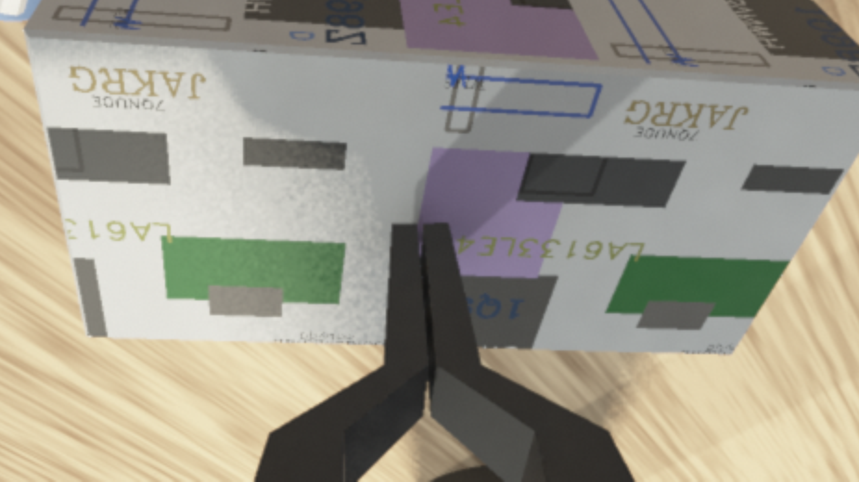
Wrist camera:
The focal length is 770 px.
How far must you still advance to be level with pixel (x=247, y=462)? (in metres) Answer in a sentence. Looking down the gripper's axis, the fingertips are behind pixel (x=247, y=462) by 0.085 metres.
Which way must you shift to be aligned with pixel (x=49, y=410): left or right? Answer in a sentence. To reach pixel (x=49, y=410), the hand has to go left.
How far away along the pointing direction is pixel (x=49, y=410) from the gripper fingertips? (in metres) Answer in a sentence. The forward distance from the fingertips along the approach axis to pixel (x=49, y=410) is 0.084 metres.
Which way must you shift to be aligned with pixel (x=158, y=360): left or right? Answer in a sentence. Relative to my fingers, pixel (x=158, y=360) is on my left.
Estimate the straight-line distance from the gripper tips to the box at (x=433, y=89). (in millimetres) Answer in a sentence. The Euclidean distance from the gripper fingertips to the box at (x=433, y=89) is 30 millimetres.
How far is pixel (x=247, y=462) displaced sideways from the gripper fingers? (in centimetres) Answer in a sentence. Lining my fingers up with pixel (x=247, y=462) takes a sideways move of 6.1 centimetres to the left.
